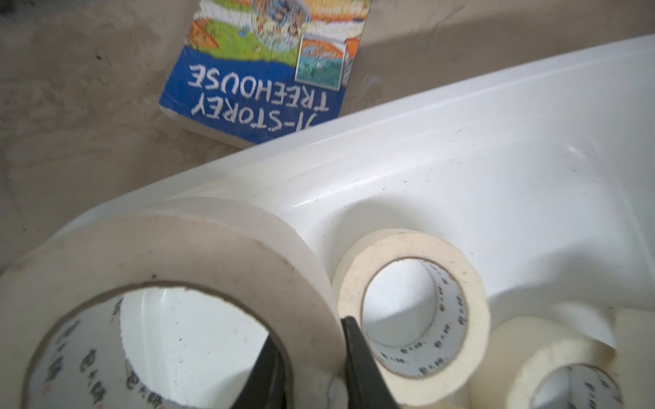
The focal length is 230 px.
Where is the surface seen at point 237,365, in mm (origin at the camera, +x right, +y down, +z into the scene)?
(-67, 126, 186)

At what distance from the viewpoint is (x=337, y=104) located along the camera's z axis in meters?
0.178

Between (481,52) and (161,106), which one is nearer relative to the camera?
(161,106)

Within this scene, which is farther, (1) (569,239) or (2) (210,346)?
(1) (569,239)

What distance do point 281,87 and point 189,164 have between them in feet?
0.329

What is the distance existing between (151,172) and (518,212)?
323 millimetres

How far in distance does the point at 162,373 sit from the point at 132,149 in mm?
172

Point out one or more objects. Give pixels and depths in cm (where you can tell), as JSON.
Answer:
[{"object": "art tape roll", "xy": [170, 300]}, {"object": "storage box", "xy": [461, 106]}, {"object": "book", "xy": [262, 70], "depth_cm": 17.5}]

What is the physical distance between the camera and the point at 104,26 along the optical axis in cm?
20.1

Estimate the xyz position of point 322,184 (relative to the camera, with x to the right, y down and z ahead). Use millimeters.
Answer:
(1, -12, 194)

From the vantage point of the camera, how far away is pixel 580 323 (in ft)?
0.673

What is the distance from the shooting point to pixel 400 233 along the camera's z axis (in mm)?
166

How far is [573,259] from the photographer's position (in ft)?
0.680

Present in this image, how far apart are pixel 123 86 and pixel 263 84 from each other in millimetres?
130

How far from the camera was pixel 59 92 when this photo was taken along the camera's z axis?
195mm

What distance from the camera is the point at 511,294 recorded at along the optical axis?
202 millimetres

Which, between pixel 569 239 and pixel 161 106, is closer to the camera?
pixel 161 106

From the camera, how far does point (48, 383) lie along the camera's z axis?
0.076 m
